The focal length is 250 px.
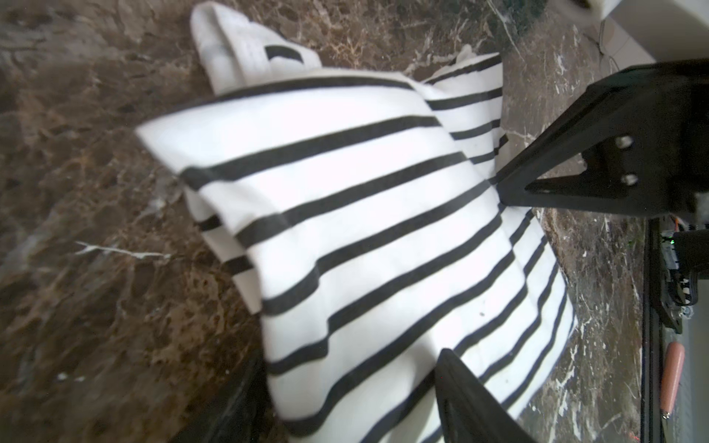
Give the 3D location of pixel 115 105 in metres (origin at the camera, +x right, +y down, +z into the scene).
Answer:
(-0.086, -0.040, 0.091)

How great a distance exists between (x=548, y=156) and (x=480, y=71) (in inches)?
2.60

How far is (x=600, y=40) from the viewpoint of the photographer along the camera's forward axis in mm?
420

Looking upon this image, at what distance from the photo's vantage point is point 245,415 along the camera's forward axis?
75 mm

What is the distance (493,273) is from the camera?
0.127 m

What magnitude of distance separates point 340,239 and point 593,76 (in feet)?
1.664

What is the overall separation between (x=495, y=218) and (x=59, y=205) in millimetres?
179

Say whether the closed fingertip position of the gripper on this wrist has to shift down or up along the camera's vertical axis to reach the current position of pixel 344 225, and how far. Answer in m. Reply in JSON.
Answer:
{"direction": "up", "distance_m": 0.050}

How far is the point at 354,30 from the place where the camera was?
154 mm

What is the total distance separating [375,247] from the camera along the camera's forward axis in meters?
0.094

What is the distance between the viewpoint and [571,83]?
319 mm

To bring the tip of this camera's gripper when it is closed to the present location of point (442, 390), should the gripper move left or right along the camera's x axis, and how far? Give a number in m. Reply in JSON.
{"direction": "right", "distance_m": 0.033}

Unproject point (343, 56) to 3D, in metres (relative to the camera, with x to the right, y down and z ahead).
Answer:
(-0.004, -0.091, 0.146)

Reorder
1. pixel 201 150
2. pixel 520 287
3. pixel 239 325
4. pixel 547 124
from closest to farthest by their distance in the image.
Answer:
pixel 201 150
pixel 239 325
pixel 520 287
pixel 547 124

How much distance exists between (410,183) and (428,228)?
0.020m

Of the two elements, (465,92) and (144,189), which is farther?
(465,92)

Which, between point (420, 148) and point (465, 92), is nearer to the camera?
point (420, 148)

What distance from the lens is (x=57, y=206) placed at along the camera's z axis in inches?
3.13

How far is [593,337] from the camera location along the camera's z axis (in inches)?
9.20

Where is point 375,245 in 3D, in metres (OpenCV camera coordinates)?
(0.009, 0.008, 0.094)

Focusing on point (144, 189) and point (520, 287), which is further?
point (520, 287)

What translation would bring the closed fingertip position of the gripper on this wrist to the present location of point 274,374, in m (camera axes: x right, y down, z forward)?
(-0.023, -0.006, -0.016)

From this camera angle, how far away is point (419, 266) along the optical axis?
10.2 centimetres

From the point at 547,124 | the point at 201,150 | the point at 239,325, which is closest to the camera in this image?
the point at 201,150

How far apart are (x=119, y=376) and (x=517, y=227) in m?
0.212

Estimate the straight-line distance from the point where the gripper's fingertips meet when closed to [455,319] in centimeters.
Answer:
5.0
